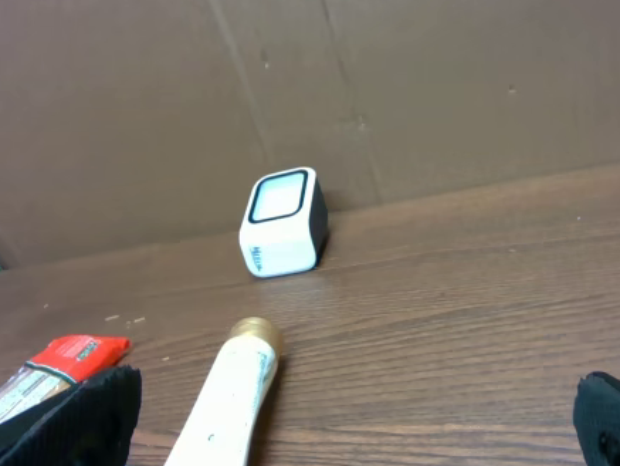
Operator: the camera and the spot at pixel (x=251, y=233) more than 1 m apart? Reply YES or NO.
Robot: NO
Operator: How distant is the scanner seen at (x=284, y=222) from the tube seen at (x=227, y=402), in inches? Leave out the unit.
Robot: 9.8
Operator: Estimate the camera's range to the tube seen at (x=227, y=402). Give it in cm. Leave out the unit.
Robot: 33.5
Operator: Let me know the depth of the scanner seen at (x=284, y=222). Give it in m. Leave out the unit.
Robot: 0.544
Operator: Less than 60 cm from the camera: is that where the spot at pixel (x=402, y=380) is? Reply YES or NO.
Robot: YES
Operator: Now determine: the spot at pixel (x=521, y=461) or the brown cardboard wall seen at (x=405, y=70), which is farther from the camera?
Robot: brown cardboard wall seen at (x=405, y=70)
